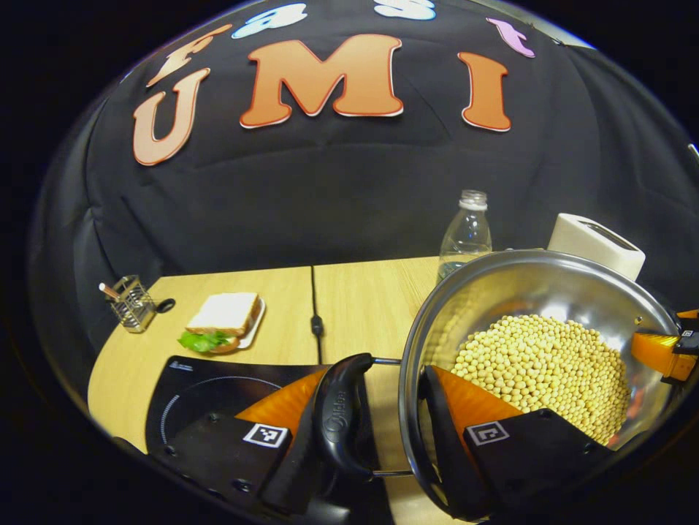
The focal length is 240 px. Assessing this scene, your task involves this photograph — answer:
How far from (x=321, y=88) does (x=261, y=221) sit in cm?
39.1

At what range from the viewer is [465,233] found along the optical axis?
228mm

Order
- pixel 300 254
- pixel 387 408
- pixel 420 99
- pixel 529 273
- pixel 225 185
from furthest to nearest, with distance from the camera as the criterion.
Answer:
pixel 300 254
pixel 225 185
pixel 420 99
pixel 387 408
pixel 529 273

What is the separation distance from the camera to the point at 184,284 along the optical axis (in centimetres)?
51.1

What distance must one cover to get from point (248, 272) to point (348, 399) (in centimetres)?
52.7

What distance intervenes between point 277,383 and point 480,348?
8.32 inches

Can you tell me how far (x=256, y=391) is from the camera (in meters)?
0.209

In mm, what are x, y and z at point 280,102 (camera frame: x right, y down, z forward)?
(-169, -404, 390)

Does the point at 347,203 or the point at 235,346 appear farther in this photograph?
the point at 347,203

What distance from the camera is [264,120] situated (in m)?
0.412

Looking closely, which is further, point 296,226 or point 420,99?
point 296,226

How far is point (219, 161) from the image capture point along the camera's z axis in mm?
457

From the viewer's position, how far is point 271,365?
0.250 metres

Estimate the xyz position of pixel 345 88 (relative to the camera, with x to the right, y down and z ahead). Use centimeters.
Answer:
(-2.2, -42.7, 37.3)

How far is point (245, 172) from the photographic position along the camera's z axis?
482mm

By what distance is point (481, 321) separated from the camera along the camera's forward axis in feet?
0.552

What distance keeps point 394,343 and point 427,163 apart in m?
0.434

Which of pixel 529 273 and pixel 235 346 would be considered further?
pixel 235 346

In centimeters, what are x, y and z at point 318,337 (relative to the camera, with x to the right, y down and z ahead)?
(-5.0, 13.0, 34.1)

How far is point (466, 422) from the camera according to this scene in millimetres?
60

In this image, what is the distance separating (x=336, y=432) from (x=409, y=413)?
34 mm

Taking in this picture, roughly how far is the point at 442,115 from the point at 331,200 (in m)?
0.348

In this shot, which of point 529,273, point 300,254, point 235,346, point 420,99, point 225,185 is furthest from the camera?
point 300,254
